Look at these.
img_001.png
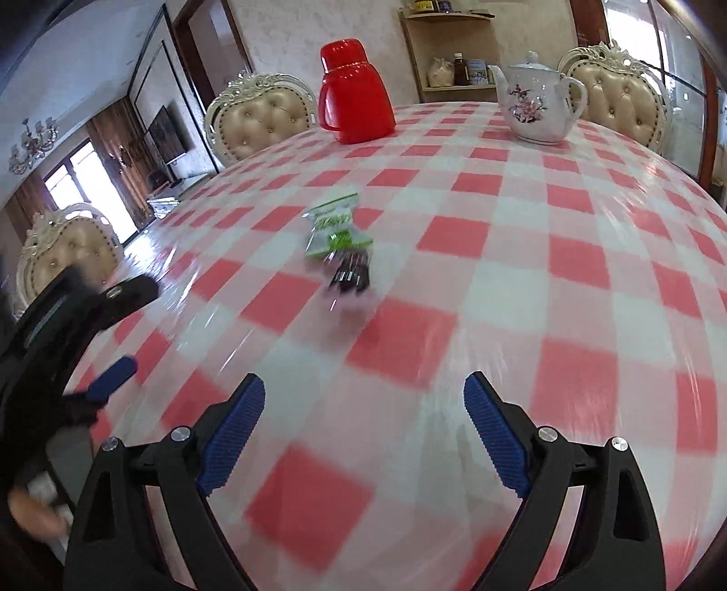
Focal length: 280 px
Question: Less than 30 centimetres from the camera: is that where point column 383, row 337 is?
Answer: yes

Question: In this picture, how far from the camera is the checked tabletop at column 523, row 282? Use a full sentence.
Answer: The photo places the checked tabletop at column 523, row 282 at a depth of 17.5 centimetres.

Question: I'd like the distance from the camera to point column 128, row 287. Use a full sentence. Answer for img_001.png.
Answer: The depth of point column 128, row 287 is 10.9 centimetres.

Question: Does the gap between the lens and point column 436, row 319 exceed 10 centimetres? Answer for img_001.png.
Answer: yes

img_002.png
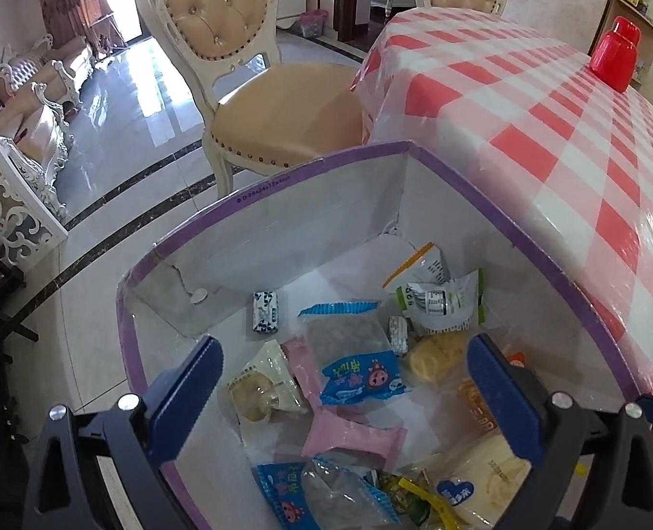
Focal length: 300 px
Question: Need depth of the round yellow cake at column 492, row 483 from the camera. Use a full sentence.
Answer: The round yellow cake at column 492, row 483 has a depth from the camera of 12.6 centimetres.

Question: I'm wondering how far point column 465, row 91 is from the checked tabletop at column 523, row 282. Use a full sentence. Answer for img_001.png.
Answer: The distance separating the checked tabletop at column 523, row 282 and point column 465, row 91 is roughly 119.9 centimetres.

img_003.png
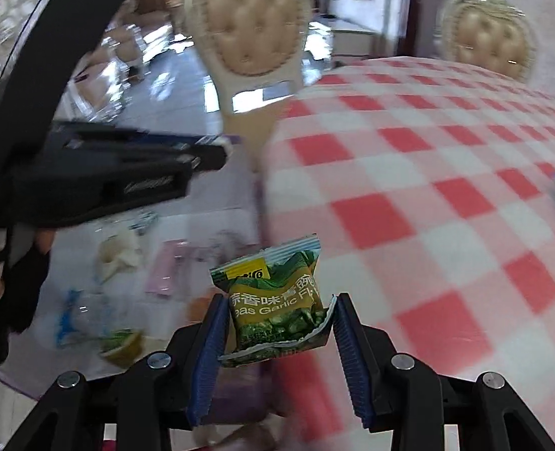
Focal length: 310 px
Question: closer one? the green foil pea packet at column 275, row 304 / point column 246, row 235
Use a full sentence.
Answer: Out of the green foil pea packet at column 275, row 304 and point column 246, row 235, closest to the camera is the green foil pea packet at column 275, row 304.

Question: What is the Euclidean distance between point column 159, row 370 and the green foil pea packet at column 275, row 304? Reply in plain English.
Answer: Straight-line distance, point column 159, row 370 to the green foil pea packet at column 275, row 304: 5.1 centimetres.

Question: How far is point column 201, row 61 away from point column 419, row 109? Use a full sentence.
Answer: The distance separating point column 201, row 61 and point column 419, row 109 is roughly 74.6 centimetres.

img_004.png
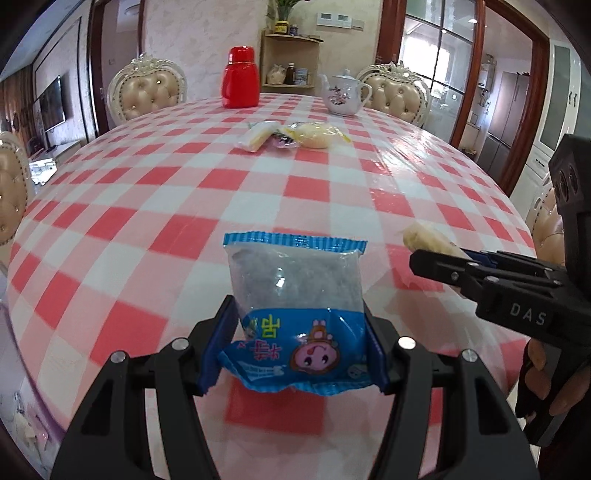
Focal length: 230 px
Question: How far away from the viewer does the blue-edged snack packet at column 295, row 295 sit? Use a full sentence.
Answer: The blue-edged snack packet at column 295, row 295 appears at a camera distance of 9.3 centimetres.

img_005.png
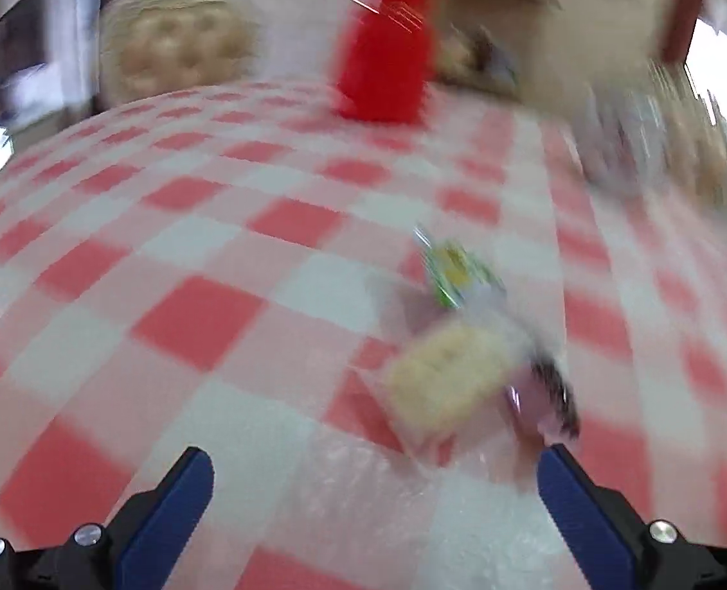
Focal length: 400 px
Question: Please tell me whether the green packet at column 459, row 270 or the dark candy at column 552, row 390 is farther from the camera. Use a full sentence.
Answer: Out of the green packet at column 459, row 270 and the dark candy at column 552, row 390, the one further from the camera is the green packet.

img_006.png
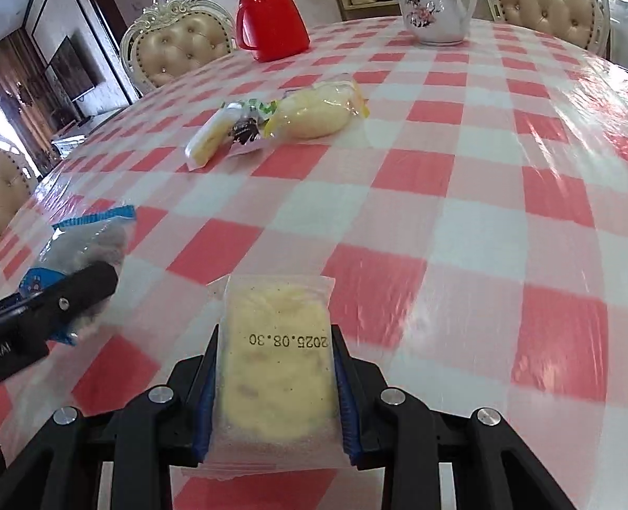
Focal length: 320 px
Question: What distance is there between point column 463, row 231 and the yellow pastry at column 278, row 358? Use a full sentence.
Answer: The yellow pastry at column 278, row 358 lies at a distance from point column 463, row 231 of about 13.8 centimetres.

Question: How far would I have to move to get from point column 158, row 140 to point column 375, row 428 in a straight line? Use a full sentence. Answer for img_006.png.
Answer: The direct distance between point column 158, row 140 and point column 375, row 428 works out to 49.1 centimetres.

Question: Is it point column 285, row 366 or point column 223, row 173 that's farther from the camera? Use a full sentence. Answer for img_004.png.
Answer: Of point column 285, row 366 and point column 223, row 173, the camera is farther from point column 223, row 173.

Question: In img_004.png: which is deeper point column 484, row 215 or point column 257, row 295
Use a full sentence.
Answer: Comparing how far point column 484, row 215 and point column 257, row 295 are from the camera, the farther is point column 484, row 215.

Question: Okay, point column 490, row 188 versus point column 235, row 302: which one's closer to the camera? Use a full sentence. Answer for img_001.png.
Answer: In the depth comparison of point column 490, row 188 and point column 235, row 302, the closer one is point column 235, row 302.

